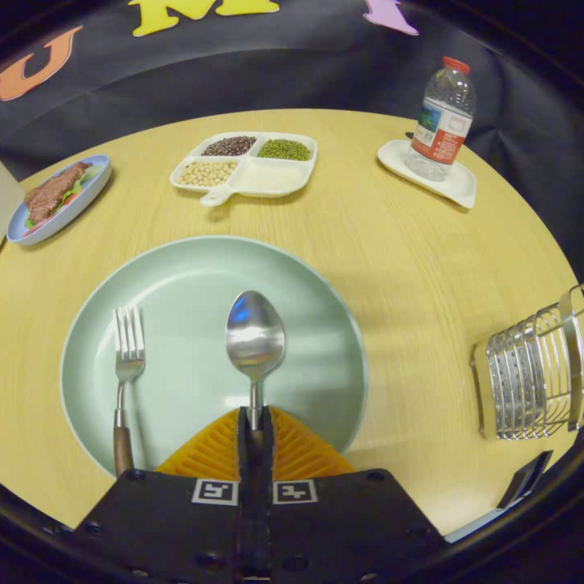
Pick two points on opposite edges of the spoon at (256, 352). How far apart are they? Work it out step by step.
Physical size ≈ 3.7 cm
Endpoints: (231, 362), (285, 343)
Size in pixels = √((285 − 231)² + (362 − 343)²) = 57 px
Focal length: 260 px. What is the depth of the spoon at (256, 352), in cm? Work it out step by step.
Depth = focal length × physical size ÷ size in pixels = 260 × 3.7 ÷ 57 = 16.9 cm
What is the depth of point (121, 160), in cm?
35.6
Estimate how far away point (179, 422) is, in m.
0.147
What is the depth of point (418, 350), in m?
0.166
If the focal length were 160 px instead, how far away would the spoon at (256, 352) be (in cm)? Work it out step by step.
Depth = focal length × physical size ÷ size in pixels = 160 × 3.7 ÷ 57 = 10.4 cm
